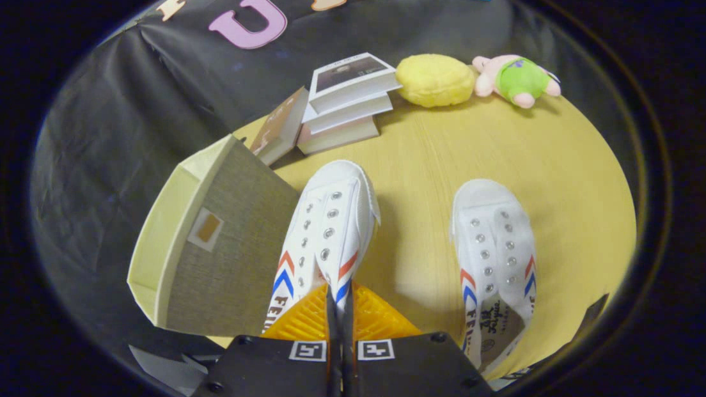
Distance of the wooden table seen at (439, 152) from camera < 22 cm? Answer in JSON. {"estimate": false}
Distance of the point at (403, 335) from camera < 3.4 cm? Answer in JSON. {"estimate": false}
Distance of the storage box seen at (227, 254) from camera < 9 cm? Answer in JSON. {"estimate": false}
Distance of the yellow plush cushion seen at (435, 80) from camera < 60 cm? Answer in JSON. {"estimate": true}
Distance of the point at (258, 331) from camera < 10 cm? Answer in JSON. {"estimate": false}
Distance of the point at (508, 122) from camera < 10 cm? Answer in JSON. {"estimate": false}
